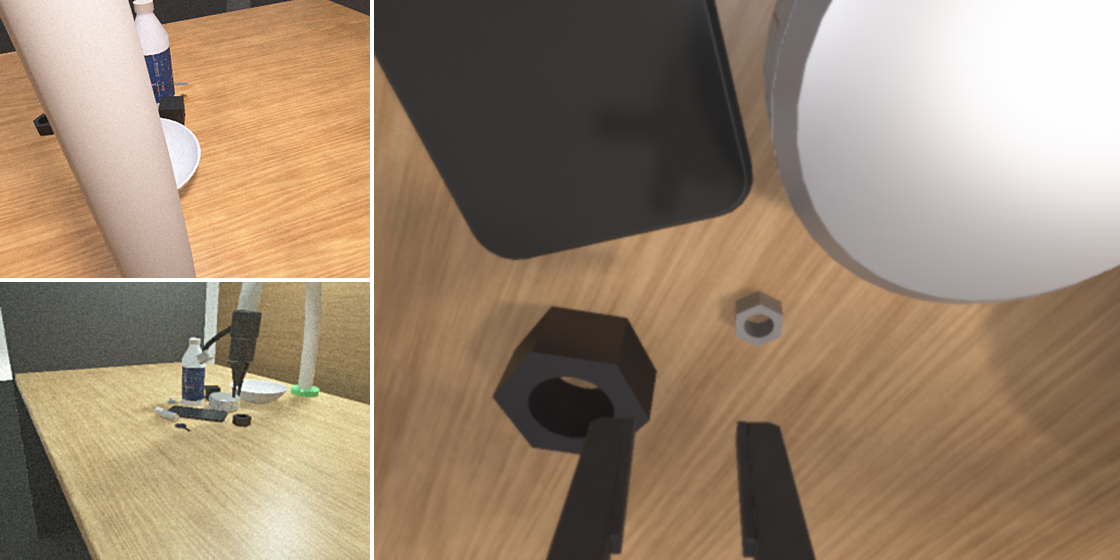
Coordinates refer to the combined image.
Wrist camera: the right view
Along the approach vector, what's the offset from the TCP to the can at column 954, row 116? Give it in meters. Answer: 0.020 m
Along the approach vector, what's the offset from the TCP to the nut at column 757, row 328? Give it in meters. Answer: 0.050 m
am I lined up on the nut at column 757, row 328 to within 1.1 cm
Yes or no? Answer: no
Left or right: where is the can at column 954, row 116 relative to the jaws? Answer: right
